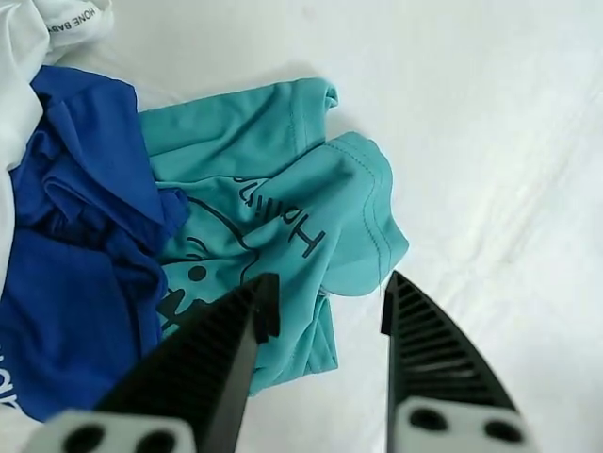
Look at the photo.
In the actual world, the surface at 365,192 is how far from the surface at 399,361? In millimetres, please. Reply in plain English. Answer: Straight-line distance, the surface at 365,192 to the surface at 399,361: 139 millimetres.
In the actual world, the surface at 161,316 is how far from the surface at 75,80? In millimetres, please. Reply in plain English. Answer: Straight-line distance, the surface at 161,316 to the surface at 75,80: 141 millimetres.
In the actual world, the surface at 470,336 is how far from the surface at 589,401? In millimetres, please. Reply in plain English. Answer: Straight-line distance, the surface at 470,336 to the surface at 589,401: 81 millimetres.
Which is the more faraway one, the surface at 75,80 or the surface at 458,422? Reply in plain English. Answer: In terms of distance to the camera, between the surface at 75,80 and the surface at 458,422 the larger belongs to the surface at 75,80.
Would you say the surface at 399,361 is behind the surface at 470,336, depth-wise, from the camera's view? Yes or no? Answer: no
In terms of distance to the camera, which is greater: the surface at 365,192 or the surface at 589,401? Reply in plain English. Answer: Between the surface at 365,192 and the surface at 589,401, the object deeper in the scene is the surface at 589,401.
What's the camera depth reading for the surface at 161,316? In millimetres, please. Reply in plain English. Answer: From the lens, the surface at 161,316 is about 252 millimetres away.
